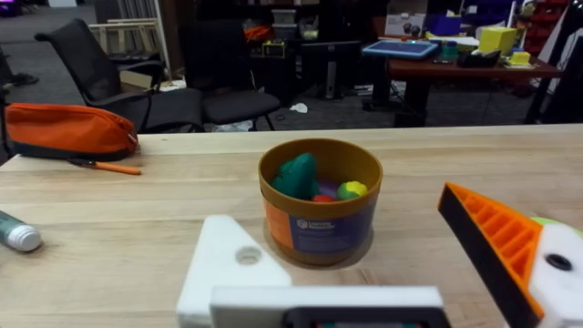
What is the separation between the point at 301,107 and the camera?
3131 millimetres

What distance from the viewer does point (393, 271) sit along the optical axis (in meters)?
0.364

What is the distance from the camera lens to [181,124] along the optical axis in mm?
1586

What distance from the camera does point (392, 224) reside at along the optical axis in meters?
0.429

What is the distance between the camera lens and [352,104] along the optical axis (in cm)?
316.8

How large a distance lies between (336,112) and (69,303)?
282.7 cm

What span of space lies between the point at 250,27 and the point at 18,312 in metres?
3.644

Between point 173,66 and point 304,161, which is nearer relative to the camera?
point 304,161

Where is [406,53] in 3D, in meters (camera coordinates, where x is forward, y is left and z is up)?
(1.496, -0.532, 0.515)

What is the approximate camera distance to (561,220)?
0.429 m

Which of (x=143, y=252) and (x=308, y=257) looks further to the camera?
(x=143, y=252)

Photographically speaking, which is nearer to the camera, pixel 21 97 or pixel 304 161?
pixel 304 161

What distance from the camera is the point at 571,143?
60.3cm

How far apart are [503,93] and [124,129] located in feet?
11.880

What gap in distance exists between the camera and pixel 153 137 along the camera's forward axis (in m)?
0.663

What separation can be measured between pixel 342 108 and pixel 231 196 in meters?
2.708

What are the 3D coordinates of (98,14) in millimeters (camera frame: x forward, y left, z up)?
(3542, 2031, 1639)

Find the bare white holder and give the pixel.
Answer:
(233, 272)
